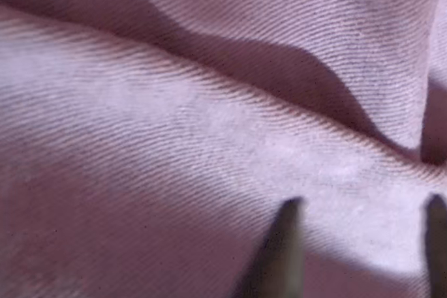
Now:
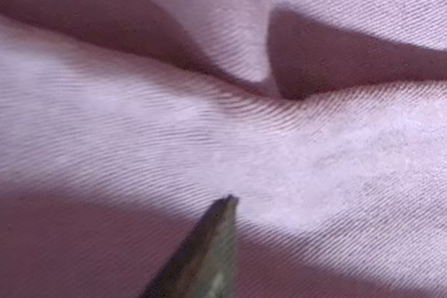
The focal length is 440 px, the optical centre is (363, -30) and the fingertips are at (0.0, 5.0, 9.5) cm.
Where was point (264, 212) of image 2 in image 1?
[379, 259]
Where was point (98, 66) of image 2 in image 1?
[285, 120]
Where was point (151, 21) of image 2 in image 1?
[321, 82]
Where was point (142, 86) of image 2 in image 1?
[318, 142]
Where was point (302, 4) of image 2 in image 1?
[435, 70]
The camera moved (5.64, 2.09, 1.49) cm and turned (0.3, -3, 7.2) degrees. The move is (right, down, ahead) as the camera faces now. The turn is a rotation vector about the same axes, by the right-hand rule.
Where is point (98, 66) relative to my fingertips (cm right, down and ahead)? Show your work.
Same point in image 1: (285, 120)
Lens distortion: small
Without the rotation = (285, 120) rotated by (-0.3, 3, -7.2) degrees = (328, 129)
Parallax in x = 328 - 98 = 230 px
Pixels from centre = 328 - 363 = -35 px
Depth = (focal length · move right - pixels from centre · move ahead) / parallax = (440 · 5.64 - (-35) · 1.49) / 230 = (2481.6 - (-52.15)) / 230 = 2533.75 / 230 = 11.0 cm
Right of the camera = (x - centre x) · depth / focal length = (98 - 363) · 11.0 / 440 = -6.6 cm
Down from the camera = (y - centre y) · depth / focal length = (66 - (-30)) · 11.0 / 440 = 2.4 cm
From the fingertips = (right, down, depth) - fingertips = (-6.6, 2.4, 11.0) - (0.0, 5.0, 9.5) = (-6.6, -2.6, 1.5) cm
Between the fingers? no
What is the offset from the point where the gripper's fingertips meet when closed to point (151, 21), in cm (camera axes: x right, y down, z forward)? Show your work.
Same point in image 1: (321, 82)
Lens distortion: small
Without the rotation = (321, 82) rotated by (-0.3, 3, -7.2) degrees = (359, 87)
Parallax in x = 359 - 151 = 208 px
Pixels from centre = 359 - 363 = -4 px
Depth = (focal length · move right - pixels from centre · move ahead) / parallax = (440 · 5.64 - (-4) · 1.49) / 208 = (2481.6 - (-5.96)) / 208 = 2487.56 / 208 = 12.0 cm
Right of the camera = (x - centre x) · depth / focal length = (151 - 363) · 12.0 / 440 = -5.8 cm
Down from the camera = (y - centre y) · depth / focal length = (21 - (-30)) · 12.0 / 440 = 1.4 cm
From the fingertips = (right, down, depth) - fingertips = (-5.8, 1.4, 12.0) - (0.0, 5.0, 9.5) = (-5.8, -3.6, 2.5) cm
Between the fingers? no
